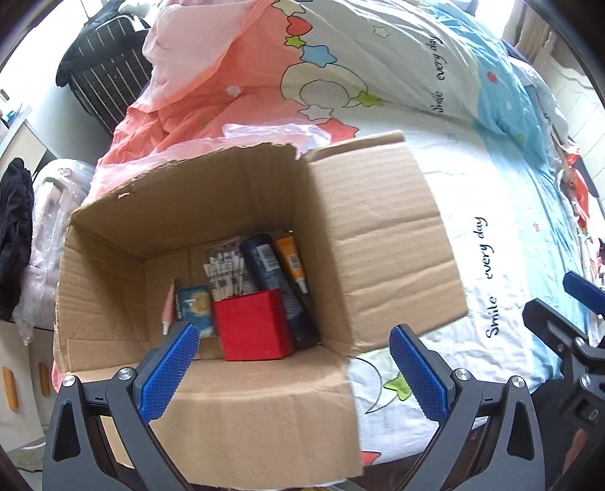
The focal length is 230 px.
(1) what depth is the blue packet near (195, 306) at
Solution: Roughly 0.271 meters
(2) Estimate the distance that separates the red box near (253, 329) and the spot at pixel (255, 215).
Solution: Roughly 0.126 meters
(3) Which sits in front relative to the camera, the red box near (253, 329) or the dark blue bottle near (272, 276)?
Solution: The red box
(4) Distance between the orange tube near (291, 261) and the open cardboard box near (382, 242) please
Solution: Roughly 0.161 meters
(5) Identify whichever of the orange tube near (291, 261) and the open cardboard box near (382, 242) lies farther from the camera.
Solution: The orange tube
